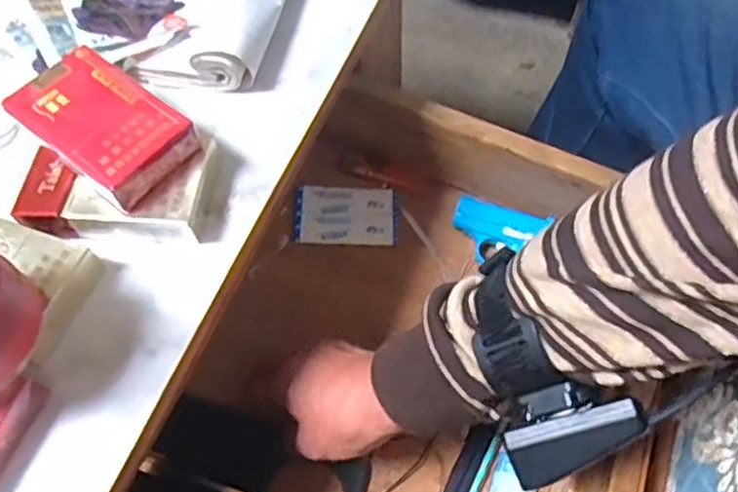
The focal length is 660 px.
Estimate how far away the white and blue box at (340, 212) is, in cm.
57.6
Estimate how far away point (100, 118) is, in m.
0.33
